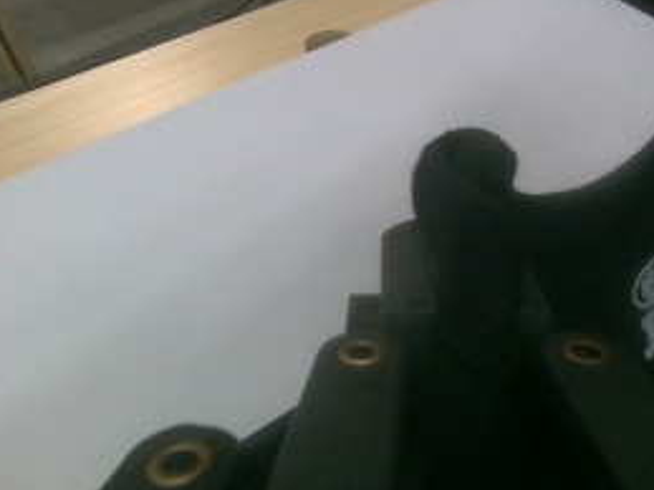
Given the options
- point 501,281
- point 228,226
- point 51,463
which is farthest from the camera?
point 228,226

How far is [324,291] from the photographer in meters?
0.29

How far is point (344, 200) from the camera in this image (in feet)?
1.07

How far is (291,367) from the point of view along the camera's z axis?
266 mm

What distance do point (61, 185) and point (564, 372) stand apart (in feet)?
1.08

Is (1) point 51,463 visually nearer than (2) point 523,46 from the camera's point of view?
Yes

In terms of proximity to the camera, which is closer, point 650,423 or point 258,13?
point 650,423

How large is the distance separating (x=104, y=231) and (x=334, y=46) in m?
0.22

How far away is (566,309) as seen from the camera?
0.12 m

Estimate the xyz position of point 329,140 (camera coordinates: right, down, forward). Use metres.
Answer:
(0.003, -0.069, 0.359)

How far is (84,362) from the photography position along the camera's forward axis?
269 mm

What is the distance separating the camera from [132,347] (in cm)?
27.3

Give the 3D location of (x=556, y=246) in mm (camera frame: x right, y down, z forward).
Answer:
(52, 0, 119)

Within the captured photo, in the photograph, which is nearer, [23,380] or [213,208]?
[23,380]

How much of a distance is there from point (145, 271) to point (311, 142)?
0.429 feet

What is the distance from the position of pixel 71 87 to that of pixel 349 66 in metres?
0.21

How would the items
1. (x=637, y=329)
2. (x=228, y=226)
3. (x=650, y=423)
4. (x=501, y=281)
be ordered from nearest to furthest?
(x=650, y=423)
(x=501, y=281)
(x=637, y=329)
(x=228, y=226)

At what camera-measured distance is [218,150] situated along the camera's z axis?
35.2cm

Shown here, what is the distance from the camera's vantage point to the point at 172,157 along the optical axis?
0.35 metres

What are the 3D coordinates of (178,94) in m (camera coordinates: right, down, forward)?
(-0.109, -0.112, 0.416)

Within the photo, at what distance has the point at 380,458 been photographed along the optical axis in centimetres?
5.5

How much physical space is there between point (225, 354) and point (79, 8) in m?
1.68

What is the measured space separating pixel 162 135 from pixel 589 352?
333 mm
